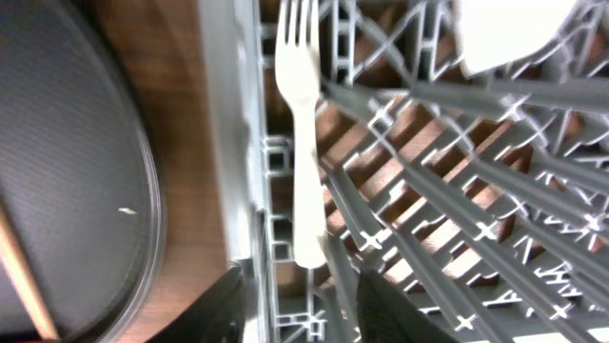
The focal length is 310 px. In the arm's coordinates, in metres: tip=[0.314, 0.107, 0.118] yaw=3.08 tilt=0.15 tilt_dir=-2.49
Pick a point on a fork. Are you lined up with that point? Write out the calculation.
Fork: pixel (297, 51)
Spot straight below the gripper: (282, 169)
Gap right in the picture ≈ 0.008 m
Gap up in the picture ≈ 0.071 m
Picture right, in the arm's axes = (cos(yaw), sin(yaw)) = (cos(3.08), sin(3.08)) = (-0.998, 0.062)
Picture up, in the arm's axes = (-sin(yaw), cos(yaw)) = (-0.062, -0.998)
Move = gap right * picture right + gap up * picture up = 0.008 * (-0.998, 0.062) + 0.071 * (-0.062, -0.998) = (-0.012, -0.070) m
Goal = tip + move = (0.314, 0.107) + (-0.012, -0.070) = (0.302, 0.037) m
Length of the move = sqrt((-0.012)^2 + (-0.070)^2) = 0.071 m
Lined up (within 0.02 m)? 0.071 >= 0.02, so no
